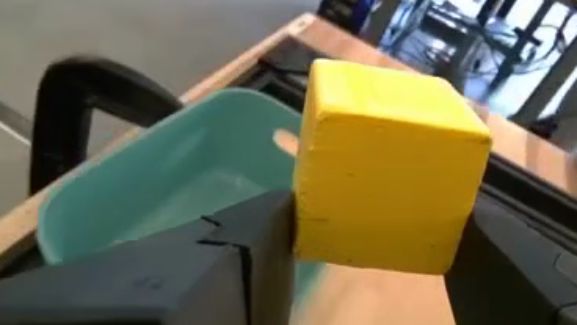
Operator: is the yellow block at (395, 138) more than 5 centimeters across
Robot: Nope
Operator: which direction does the yellow block at (395, 138) have to move sideways to be centered in the pic?
Robot: left
Operator: Is the yellow block at (395, 138) supposed to come closer to the camera or go farther from the camera to get to the teal bin at (207, 160)?
Robot: farther
Operator: For the teal bin at (207, 160), the stationary target, which direction must the yellow block at (395, 138) be moved horizontally in the image?
Robot: left
